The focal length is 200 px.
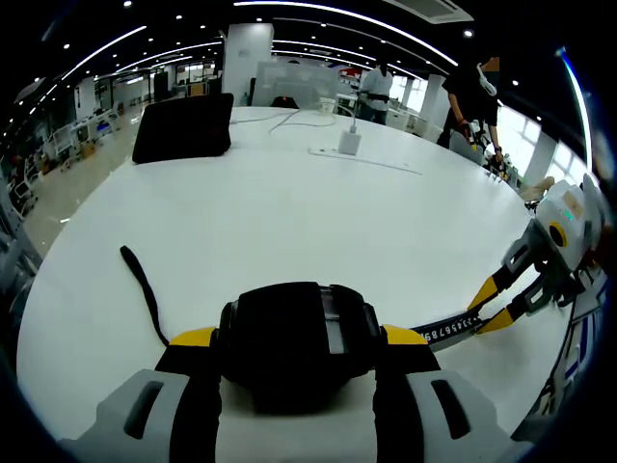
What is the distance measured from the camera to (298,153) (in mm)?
412

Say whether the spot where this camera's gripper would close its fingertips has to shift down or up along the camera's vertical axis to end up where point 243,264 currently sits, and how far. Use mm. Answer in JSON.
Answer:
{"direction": "up", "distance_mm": 30}

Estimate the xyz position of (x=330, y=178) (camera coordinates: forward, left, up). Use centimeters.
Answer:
(34.6, -4.7, 9.9)

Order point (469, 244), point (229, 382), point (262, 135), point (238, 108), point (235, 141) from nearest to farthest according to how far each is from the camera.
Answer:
point (229, 382) < point (469, 244) < point (235, 141) < point (262, 135) < point (238, 108)

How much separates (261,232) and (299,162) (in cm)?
20.7

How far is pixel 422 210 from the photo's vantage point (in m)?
0.323

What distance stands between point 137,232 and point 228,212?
5.14 inches

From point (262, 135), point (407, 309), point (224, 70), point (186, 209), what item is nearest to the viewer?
point (407, 309)

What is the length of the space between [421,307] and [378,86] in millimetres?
3102

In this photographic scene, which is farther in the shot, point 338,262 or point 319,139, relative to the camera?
point 319,139

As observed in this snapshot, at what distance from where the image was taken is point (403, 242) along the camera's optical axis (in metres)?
0.251

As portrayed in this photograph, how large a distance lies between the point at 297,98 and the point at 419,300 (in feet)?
3.580

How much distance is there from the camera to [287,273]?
0.637 ft

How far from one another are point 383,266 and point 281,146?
0.354 meters

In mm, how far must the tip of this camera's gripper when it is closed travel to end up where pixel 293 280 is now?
77

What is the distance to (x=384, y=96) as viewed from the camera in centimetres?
224.5

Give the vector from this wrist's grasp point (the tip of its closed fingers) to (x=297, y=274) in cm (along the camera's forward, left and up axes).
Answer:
(7.9, 0.9, 2.1)

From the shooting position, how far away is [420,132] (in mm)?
4345

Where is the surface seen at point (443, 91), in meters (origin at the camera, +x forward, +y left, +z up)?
(3.488, -3.840, 3.949)

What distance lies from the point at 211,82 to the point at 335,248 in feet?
18.276

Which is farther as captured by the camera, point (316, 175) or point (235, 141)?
point (235, 141)

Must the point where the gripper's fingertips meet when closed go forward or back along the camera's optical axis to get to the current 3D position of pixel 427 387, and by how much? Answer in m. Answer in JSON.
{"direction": "back", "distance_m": 0.068}

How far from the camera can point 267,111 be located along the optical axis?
75.2 centimetres

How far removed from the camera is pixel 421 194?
37.3 cm

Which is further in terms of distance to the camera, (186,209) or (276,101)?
(276,101)

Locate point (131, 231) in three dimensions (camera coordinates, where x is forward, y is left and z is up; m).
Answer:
(0.197, 0.225, 0.005)

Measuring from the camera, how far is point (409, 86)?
14.024 feet
